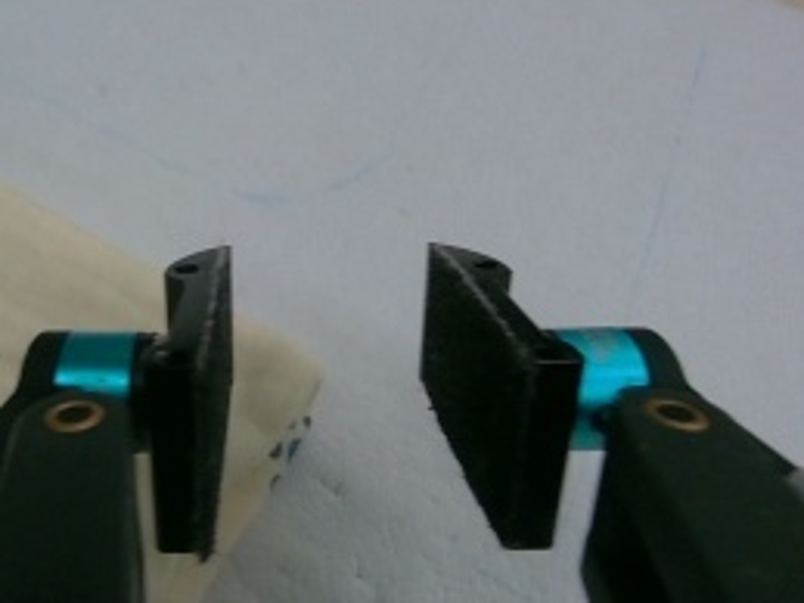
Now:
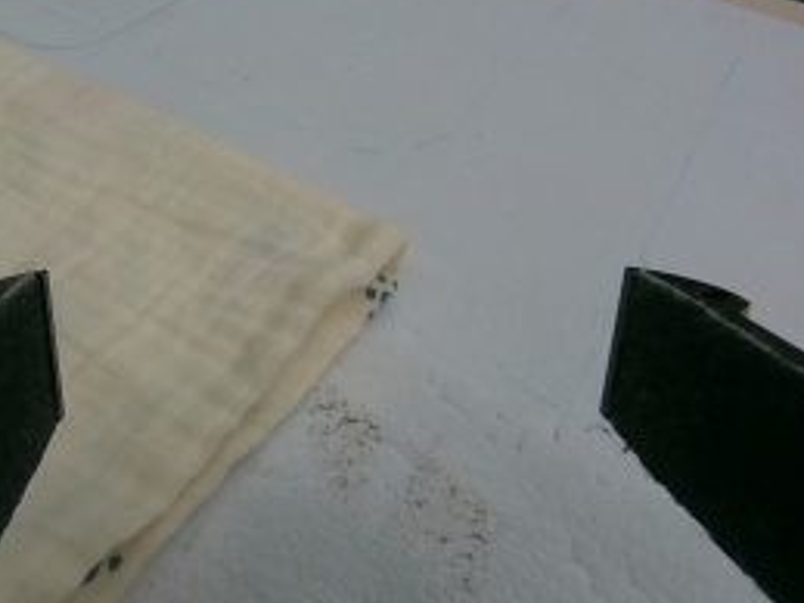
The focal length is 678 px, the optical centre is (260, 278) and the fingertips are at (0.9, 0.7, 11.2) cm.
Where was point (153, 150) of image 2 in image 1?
out of view
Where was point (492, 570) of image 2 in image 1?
out of view
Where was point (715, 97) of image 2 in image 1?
[686, 100]
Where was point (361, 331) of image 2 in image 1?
[263, 505]
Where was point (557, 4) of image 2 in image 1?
out of view
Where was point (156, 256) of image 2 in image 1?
out of view
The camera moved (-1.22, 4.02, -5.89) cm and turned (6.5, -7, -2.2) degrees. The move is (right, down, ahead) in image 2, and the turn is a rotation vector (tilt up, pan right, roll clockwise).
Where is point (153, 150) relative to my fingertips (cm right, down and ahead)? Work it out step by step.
Match in image 1: out of view, so can't triangulate
Depth by eye ≈ 22.3 cm
Right of the camera = (x - centre x) * depth / focal length = (153 - 260) * 22.3 / 678 = -3.5 cm
Down from the camera = (y - centre y) * depth / focal length = (150 - 278) * 22.3 / 678 = -4.2 cm
Offset = (right, down, depth) - fingertips = (-3.5, -4.2, 22.3) - (0.9, 0.7, 11.2) = (-4.4, -4.9, 11.1) cm
Between the fingers? no
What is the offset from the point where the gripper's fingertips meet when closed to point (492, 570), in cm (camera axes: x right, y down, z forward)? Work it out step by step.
Match in image 1: out of view, so can't triangulate
Depth by eye ≈ 14.0 cm
Right of the camera = (x - centre x) * depth / focal length = (492 - 260) * 14.0 / 678 = 4.8 cm
Down from the camera = (y - centre y) * depth / focal length = (570 - 278) * 14.0 / 678 = 6.0 cm
Offset = (right, down, depth) - fingertips = (4.8, 6.0, 14.0) - (0.9, 0.7, 11.2) = (3.9, 5.3, 2.8) cm
Between the fingers? no
